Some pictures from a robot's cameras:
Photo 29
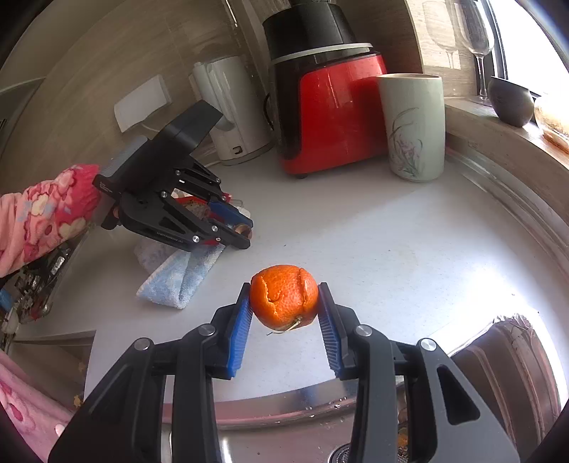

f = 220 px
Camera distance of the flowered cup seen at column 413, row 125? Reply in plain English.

The image puts the flowered cup seen at column 413, row 125 at a depth of 196 millimeters.

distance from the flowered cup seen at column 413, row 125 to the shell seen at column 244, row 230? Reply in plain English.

Measured point to point, the flowered cup seen at column 413, row 125 and the shell seen at column 244, row 230 are 236 millimeters apart.

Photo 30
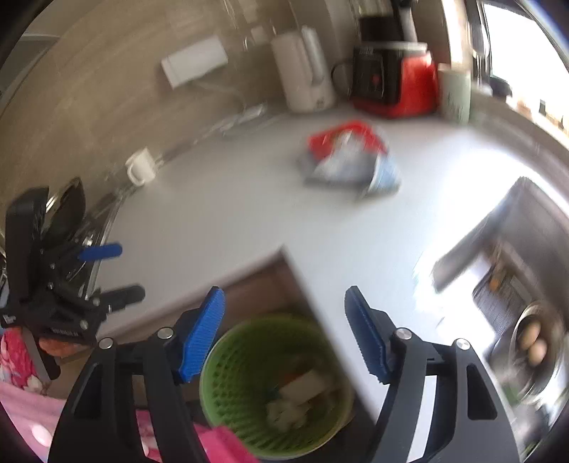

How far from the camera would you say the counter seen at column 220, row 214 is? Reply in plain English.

From where the picture was taken, the counter seen at column 220, row 214 is about 356 millimeters away.

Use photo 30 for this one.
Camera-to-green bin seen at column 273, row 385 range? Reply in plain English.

The range from the camera to the green bin seen at column 273, row 385 is 473 millimeters.

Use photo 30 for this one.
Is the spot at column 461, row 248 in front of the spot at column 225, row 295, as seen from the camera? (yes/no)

yes

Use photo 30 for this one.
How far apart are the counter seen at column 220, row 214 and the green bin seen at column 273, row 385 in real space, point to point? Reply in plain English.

The Euclidean distance from the counter seen at column 220, row 214 to the green bin seen at column 273, row 385 measures 446 millimeters.

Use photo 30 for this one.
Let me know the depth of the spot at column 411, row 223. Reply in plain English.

The spot at column 411, row 223 lies at roughly 239 millimeters from the camera.

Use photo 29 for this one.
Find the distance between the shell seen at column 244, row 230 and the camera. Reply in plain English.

In camera coordinates, the shell seen at column 244, row 230 has a depth of 258 millimeters.

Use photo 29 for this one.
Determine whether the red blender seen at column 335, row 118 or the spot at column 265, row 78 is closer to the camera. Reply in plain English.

Of the red blender seen at column 335, row 118 and the spot at column 265, row 78, the lower depth value goes to the red blender seen at column 335, row 118.

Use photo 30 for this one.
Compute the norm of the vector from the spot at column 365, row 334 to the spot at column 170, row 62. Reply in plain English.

The distance of the spot at column 365, row 334 from the spot at column 170, row 62 is about 744 millimeters.

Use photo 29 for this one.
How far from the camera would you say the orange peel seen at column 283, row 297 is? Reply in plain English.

The estimated depth of the orange peel seen at column 283, row 297 from the camera is 102 millimeters.

